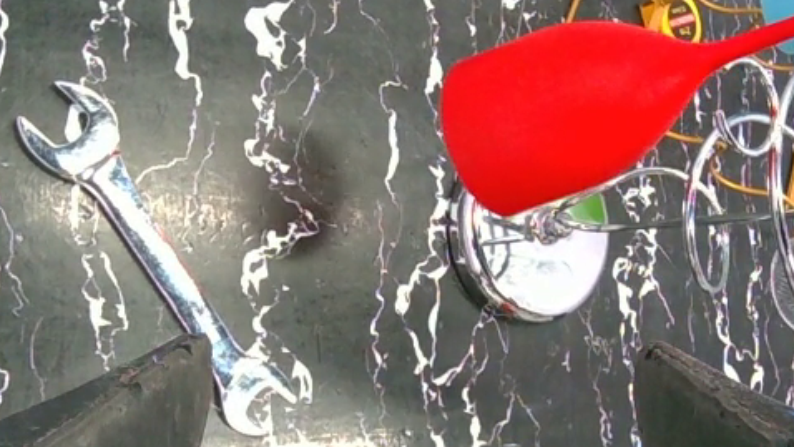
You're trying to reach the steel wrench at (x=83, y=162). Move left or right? left
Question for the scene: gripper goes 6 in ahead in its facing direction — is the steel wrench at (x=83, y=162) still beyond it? yes
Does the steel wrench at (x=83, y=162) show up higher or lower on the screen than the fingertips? higher
